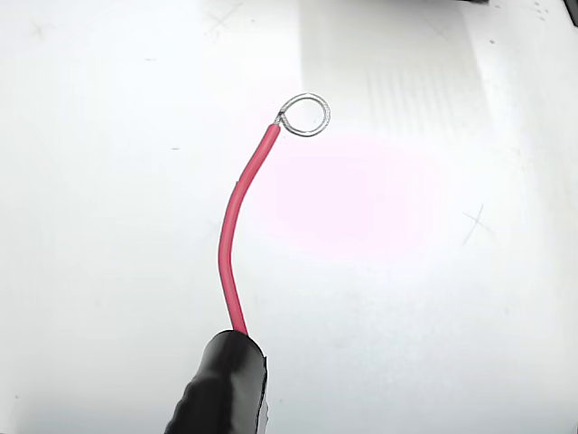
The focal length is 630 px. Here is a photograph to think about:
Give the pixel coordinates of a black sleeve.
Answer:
[221,384]

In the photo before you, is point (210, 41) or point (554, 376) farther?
point (210, 41)

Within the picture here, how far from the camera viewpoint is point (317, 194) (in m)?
0.263

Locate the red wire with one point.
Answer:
(229, 226)

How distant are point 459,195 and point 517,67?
0.090 m

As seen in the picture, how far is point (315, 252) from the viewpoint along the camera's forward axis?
252mm

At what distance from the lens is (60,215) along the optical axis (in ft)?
0.840

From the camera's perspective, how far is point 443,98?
289 millimetres

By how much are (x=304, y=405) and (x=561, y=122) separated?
0.186 metres

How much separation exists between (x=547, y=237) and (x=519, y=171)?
0.034 meters

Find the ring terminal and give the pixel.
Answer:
(307,115)

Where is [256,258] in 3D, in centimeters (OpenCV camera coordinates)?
(-2.0, 1.5, 25.0)

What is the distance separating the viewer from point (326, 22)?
0.309 metres

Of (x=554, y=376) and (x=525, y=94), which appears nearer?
(x=554, y=376)

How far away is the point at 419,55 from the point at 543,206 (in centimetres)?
9.9

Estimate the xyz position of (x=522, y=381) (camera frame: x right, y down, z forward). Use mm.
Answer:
(87, 65, 230)

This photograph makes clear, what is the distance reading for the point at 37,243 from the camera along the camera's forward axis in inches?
9.84

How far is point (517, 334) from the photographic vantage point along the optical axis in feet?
0.783

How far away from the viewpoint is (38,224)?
0.833ft
